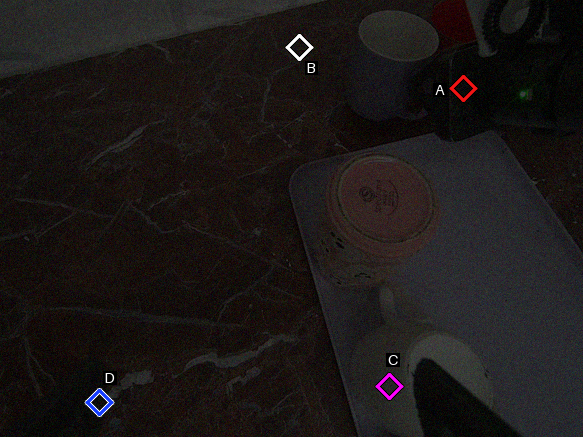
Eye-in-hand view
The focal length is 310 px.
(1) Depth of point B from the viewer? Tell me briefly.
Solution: From the lens, point B is about 0.478 metres away.
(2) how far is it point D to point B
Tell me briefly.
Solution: Point D and point B are 0.499 metres apart.
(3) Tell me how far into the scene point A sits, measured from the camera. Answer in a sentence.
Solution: By my estimate, point A is 0.253 metres from the camera.
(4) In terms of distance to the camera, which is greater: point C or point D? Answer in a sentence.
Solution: Of the pair point C and point D, the one farther out is point C.
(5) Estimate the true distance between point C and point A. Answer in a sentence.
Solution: The distance from point C to point A is 0.217 metres.
